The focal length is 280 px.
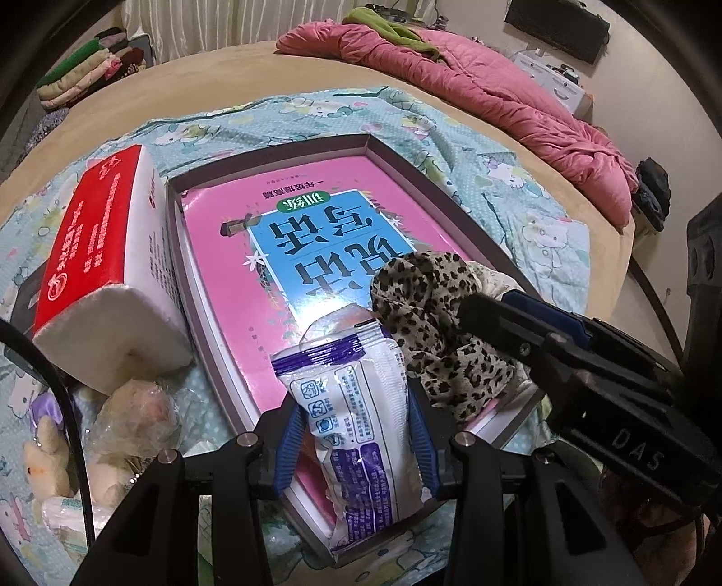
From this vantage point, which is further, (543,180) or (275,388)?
(543,180)

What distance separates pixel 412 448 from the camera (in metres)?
0.100

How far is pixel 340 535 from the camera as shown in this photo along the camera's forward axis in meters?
0.099

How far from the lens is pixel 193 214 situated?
19.8 cm

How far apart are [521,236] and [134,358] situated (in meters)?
0.358

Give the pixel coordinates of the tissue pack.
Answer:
(104, 252)

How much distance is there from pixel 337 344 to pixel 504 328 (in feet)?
0.240

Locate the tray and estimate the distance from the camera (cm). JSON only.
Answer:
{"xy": [408, 169], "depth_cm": 25.3}

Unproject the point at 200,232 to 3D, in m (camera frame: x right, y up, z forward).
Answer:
(-0.129, 0.068, 0.193)

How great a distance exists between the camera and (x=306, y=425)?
0.355 ft

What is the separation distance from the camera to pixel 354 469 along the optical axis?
98 millimetres

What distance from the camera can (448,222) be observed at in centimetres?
24.1

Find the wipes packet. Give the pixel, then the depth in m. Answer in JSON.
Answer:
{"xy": [361, 424], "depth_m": 0.100}

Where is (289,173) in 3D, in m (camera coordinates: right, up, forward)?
(-0.069, 0.142, 0.246)

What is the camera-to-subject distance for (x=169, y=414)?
0.113 metres

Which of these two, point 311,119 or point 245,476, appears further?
point 311,119

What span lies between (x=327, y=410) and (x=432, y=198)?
225 millimetres

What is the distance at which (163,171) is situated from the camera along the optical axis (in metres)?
0.242

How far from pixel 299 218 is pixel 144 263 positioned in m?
0.139

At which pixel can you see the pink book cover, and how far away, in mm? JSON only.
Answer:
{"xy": [225, 252], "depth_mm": 190}

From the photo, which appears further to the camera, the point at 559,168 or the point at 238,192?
the point at 559,168
